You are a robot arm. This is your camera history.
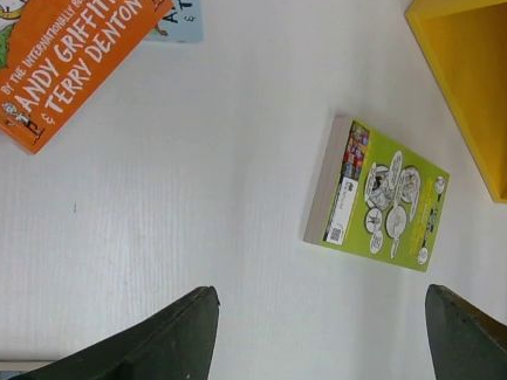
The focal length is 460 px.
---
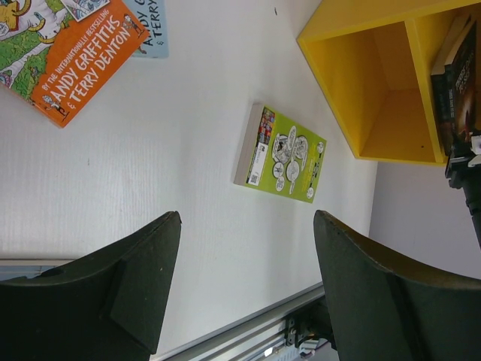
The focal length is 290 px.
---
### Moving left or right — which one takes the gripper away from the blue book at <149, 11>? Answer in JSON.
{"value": "right"}

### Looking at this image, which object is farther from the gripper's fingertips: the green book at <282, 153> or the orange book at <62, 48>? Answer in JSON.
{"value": "green book"}

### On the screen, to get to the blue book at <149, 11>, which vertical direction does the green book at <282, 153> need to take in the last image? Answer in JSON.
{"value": "up"}

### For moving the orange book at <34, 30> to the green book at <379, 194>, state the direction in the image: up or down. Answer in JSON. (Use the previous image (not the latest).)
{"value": "down"}

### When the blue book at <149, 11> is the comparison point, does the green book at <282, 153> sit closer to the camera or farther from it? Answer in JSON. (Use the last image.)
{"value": "farther"}

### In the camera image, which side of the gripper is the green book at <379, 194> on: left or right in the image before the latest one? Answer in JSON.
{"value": "right"}

